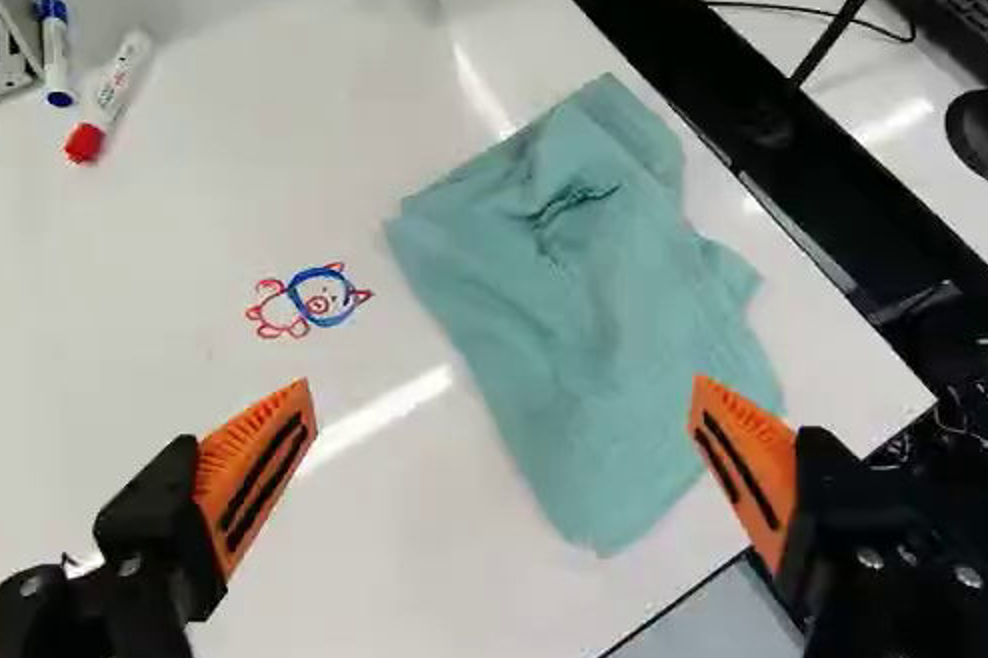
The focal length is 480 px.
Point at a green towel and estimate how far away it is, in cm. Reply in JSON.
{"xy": [557, 259], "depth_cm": 30.1}
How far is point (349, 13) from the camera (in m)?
0.410
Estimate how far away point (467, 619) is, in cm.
24.9
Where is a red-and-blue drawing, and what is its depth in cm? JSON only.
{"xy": [321, 295], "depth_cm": 31.8}
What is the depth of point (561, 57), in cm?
38.7
